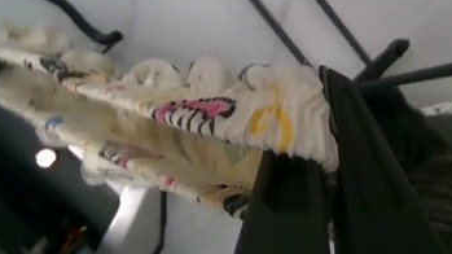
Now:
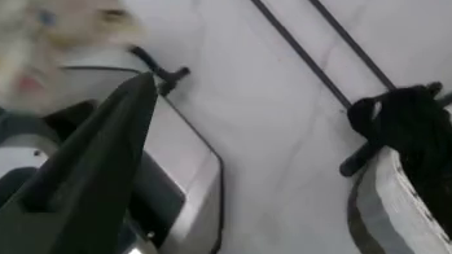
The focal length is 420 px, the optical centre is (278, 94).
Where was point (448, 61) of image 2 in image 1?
[417, 15]
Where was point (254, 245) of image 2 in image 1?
[201, 219]
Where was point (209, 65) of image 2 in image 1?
[147, 19]
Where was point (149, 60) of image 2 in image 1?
[74, 14]
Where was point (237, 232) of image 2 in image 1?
[183, 207]
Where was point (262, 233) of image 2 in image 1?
[210, 207]
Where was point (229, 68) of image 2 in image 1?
[172, 21]
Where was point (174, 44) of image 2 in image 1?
out of view
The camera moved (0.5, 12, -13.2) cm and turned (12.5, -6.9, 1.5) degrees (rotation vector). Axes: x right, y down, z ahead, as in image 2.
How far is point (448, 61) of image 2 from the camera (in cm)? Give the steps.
Same point in image 1: (417, 15)
Lens distortion: small
Without the rotation = (417, 15) rotated by (-12.5, 6.9, -1.5) degrees = (472, 102)
Shift in y = 102 - 61 = 41 px
Pixels from centre = 102 - 94 = 8 px
Depth = (focal length · move down - pixels from centre · move ahead) / shift = (420 · 12 - 8 · (-13.2)) / 41 = (5040 - (-105.6)) / 41 = 5145.6 / 41 = 125.5 cm
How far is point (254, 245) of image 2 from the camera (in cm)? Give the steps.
Same point in image 1: (201, 219)
Lens distortion: small
Without the rotation = (201, 219) rotated by (-12.5, 6.9, -1.5) degrees = (253, 326)
Shift in y = 326 - 245 = 81 px
Pixels from centre = 326 - 94 = 232 px
Depth = (focal length · move down - pixels from centre · move ahead) / shift = (420 · 12 - 232 · (-13.2)) / 81 = (5040 - (-3062.4)) / 81 = 8102.4 / 81 = 100.0 cm
